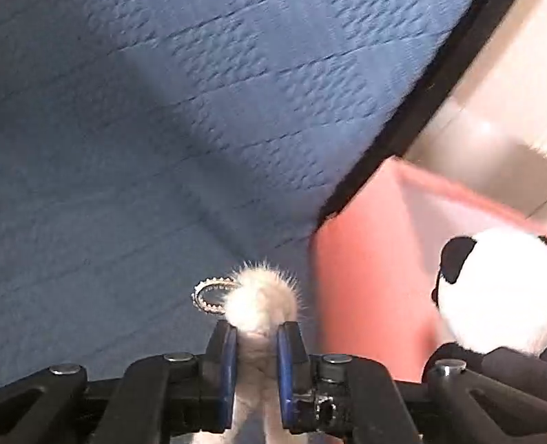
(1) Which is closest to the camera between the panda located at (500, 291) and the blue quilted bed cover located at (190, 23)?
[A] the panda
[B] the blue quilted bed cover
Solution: [A] the panda
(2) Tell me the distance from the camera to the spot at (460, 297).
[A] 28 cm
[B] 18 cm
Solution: [B] 18 cm
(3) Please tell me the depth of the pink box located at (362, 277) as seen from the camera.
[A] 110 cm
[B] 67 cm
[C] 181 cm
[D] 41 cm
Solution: [D] 41 cm
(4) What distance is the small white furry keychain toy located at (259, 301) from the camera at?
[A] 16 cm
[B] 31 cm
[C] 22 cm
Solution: [A] 16 cm
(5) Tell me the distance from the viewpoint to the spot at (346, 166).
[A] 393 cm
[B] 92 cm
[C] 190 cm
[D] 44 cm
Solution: [D] 44 cm
